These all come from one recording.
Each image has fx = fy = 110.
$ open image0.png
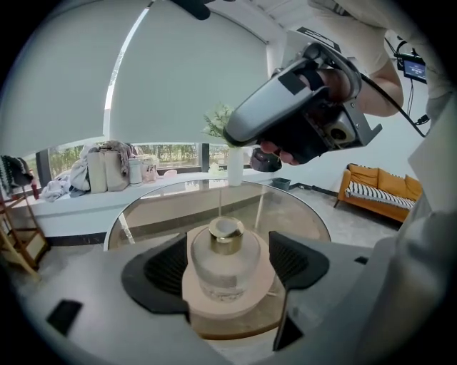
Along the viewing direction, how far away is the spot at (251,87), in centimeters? It's about 108.5 cm away.
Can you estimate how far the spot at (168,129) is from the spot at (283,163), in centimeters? About 149.0 cm apart.
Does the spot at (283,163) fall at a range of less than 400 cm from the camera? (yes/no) Yes.
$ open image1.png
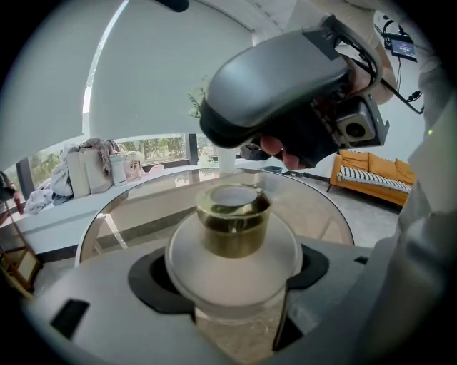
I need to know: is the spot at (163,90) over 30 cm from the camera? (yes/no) Yes.
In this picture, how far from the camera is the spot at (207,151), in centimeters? Roughly 116.4 cm.
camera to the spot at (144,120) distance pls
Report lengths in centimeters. It's about 60.6 cm away.
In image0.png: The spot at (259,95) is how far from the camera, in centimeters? That's 9.0 cm.
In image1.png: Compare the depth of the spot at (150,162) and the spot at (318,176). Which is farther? That's the spot at (318,176).
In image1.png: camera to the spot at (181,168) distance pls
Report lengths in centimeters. Roughly 89.4 cm from the viewpoint.
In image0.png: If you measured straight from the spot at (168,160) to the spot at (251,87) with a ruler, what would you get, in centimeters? Approximately 132.5 cm.
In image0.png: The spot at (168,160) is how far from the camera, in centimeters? Around 102.7 cm.
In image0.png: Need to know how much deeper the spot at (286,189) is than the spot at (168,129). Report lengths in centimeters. 50.6 cm farther.
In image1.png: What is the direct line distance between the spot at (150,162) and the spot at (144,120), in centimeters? Looks like 37.4 cm.
